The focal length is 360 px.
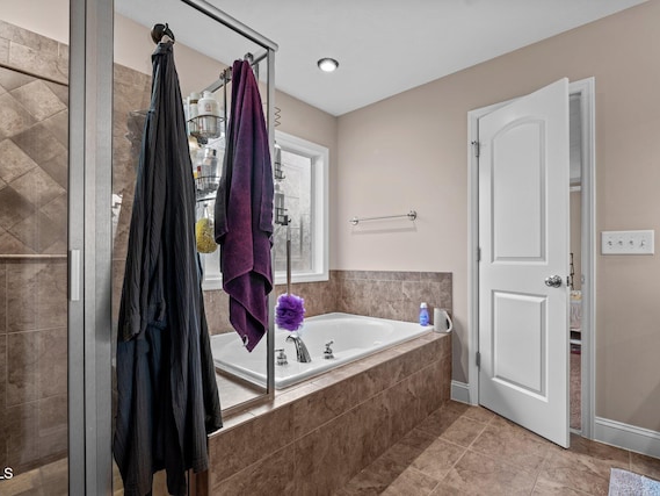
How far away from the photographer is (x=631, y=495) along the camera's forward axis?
148 cm

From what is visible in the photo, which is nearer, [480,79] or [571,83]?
[571,83]

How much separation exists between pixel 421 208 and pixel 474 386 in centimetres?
135

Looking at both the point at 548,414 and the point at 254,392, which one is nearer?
the point at 254,392

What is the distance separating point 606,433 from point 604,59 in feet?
6.89

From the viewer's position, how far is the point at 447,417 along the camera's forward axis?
2268mm

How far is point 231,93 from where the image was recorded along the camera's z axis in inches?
55.3

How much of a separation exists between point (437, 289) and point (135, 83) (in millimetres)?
2251

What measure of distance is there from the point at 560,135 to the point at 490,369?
1.51 metres

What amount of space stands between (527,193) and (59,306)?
2.26 meters

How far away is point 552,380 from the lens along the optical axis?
1912mm

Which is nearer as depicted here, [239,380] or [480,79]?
[239,380]

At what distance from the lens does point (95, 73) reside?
1064 millimetres

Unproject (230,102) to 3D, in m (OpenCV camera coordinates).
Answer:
(-0.38, -0.56, 1.40)

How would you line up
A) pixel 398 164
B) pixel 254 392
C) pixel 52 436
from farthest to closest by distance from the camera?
pixel 398 164
pixel 254 392
pixel 52 436

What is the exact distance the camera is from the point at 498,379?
89.8 inches

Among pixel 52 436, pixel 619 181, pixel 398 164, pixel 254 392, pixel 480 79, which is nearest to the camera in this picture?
pixel 52 436

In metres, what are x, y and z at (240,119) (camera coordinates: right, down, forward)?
(-0.33, -0.48, 1.34)

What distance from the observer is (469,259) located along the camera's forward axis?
2.48 meters

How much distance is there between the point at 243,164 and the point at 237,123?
0.56 ft

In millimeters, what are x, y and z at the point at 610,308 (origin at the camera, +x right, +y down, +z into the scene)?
(1562, 335, 1904)

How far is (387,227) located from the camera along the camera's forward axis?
3.00 meters

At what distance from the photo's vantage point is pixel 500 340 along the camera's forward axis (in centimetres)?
227
